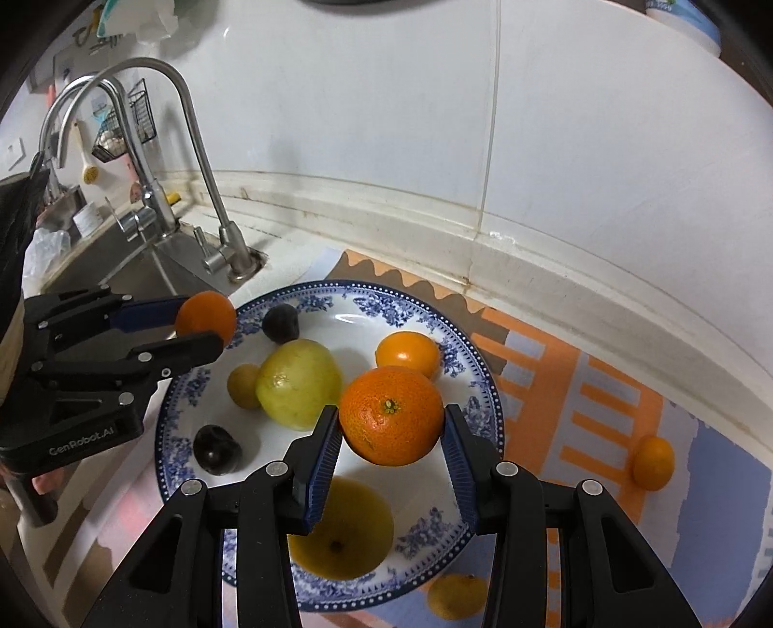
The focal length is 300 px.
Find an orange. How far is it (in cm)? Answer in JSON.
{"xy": [390, 410], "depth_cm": 9.9}
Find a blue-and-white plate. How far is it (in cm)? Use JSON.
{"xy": [347, 317], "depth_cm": 21.1}
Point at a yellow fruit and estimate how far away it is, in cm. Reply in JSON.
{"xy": [350, 541], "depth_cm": 9.1}
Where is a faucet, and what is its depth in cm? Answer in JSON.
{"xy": [235, 253], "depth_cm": 26.7}
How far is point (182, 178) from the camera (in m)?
0.418
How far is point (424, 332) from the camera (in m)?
0.196
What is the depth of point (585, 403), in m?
0.164
